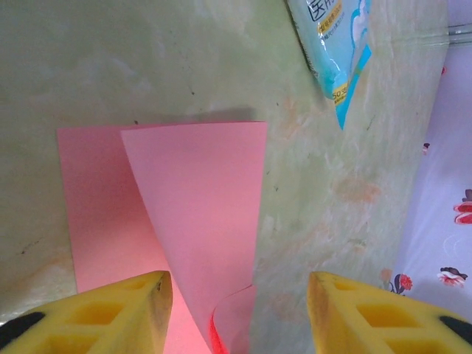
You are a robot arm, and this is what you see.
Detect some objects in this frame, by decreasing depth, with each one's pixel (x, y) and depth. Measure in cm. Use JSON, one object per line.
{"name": "blue wipes packet", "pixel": [332, 34], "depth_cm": 16.8}
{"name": "pink paper", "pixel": [200, 185], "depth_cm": 13.2}
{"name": "pink paper", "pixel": [113, 237], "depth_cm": 10.9}

